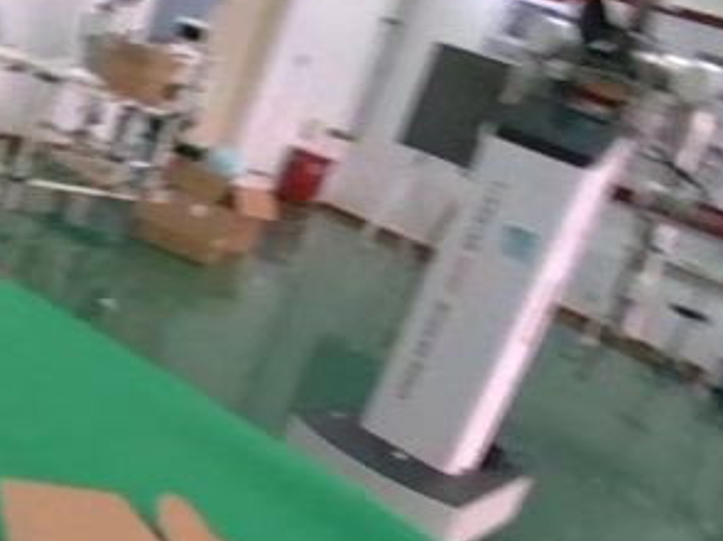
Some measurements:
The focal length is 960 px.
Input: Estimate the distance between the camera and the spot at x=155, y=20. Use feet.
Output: About 19.7 ft
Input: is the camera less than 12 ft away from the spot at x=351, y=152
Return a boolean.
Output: False
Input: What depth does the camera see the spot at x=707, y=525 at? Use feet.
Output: About 12.9 ft
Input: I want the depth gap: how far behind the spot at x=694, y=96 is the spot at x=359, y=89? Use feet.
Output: About 15.3 ft
